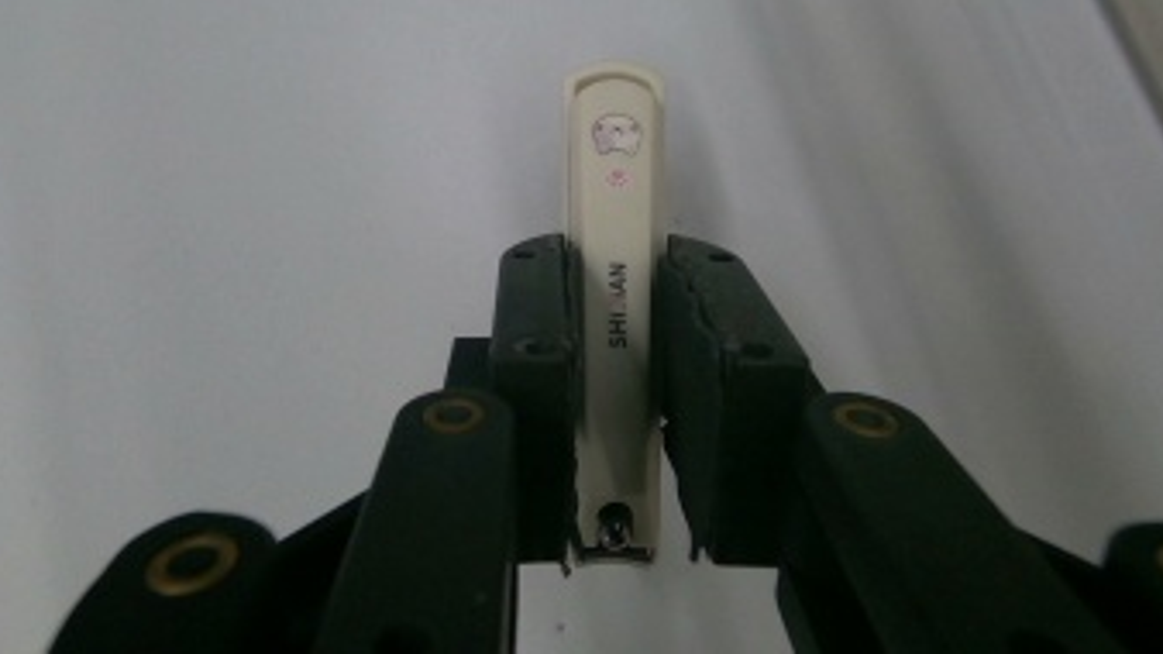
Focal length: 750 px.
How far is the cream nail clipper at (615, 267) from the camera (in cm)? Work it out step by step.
Real size ≈ 5.9 cm
Endpoints: (615, 67), (615, 559)
Size in the image = 559 − 67 = 492 px
Depth = focal length × real size / size in the image = 750 × 5.9 / 492 = 9.0 cm
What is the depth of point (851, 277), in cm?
13.2
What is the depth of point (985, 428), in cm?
12.6
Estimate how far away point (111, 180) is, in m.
0.14
